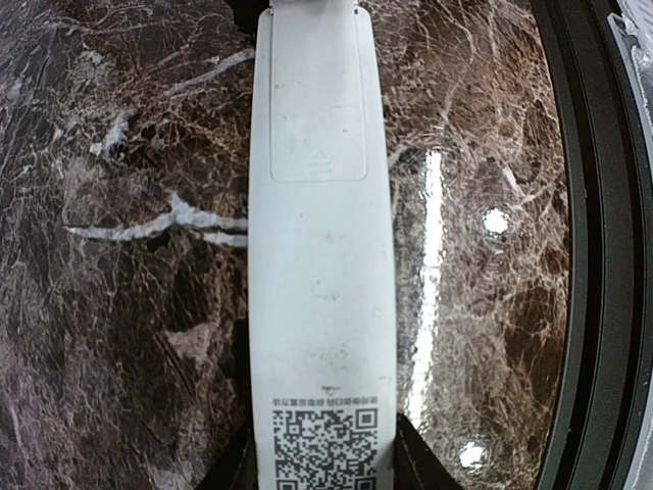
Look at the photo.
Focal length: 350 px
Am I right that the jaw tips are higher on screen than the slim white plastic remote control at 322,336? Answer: No
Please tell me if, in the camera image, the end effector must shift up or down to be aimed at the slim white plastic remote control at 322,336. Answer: Up
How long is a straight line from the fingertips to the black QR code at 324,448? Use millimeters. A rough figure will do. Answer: 18 mm
